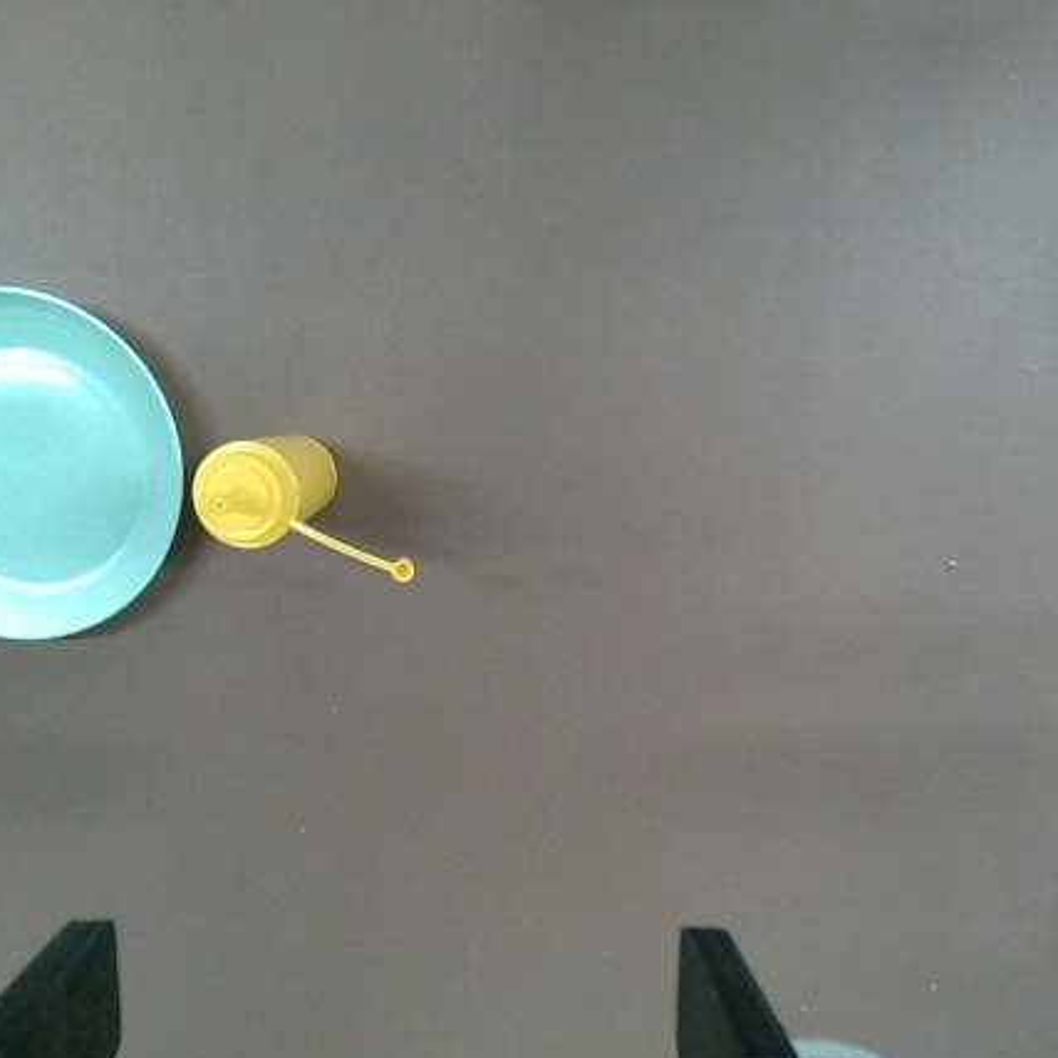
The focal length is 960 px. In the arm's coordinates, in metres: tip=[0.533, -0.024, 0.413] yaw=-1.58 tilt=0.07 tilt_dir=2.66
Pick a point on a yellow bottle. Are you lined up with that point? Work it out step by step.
Yellow bottle: pixel (261, 489)
Where the gripper would land: (465, 578)
Offset right in the image ≈ -0.083 m
Offset up in the image ≈ 0.063 m
Image right, in the arm's axes = (cos(yaw), sin(yaw)) = (cos(-1.58), sin(-1.58)) = (-0.009, -1.000)
Image up, in the arm's axes = (-sin(yaw), cos(yaw)) = (1.000, -0.009)
Move = offset right × image right + offset up × image up = -0.083 × (-0.009, -1.000) + 0.063 × (1.000, -0.009) = (0.064, 0.082) m
Goal = tip + move = (0.533, -0.024) + (0.064, 0.082) = (0.597, 0.058) m
Distance to move = √(0.064² + 0.082²) = 0.104 m
Lined up (within 0.02 m)? 0.104 ≥ 0.02, so no
